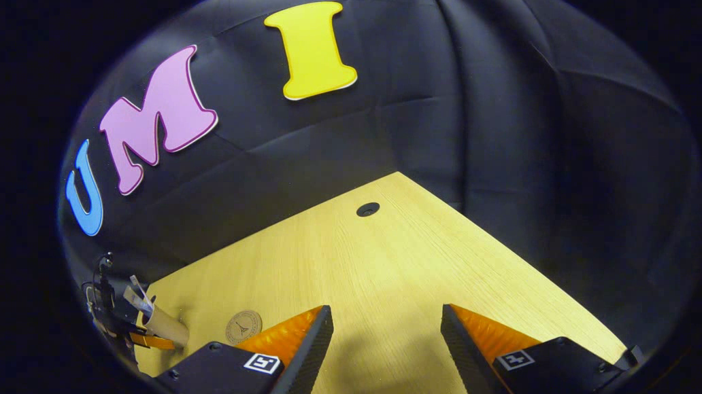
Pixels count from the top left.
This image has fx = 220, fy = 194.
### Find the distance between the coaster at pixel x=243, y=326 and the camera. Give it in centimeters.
I'd estimate 26.9 centimeters.

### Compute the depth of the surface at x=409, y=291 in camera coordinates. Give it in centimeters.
Maybe 25.1 centimeters.

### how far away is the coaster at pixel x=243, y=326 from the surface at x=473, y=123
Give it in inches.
Estimated: 26.1 inches.

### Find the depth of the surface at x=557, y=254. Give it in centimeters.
37.7 centimeters.

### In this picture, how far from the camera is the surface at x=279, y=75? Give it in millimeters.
Maybe 384 millimeters.

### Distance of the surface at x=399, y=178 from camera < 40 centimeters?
no

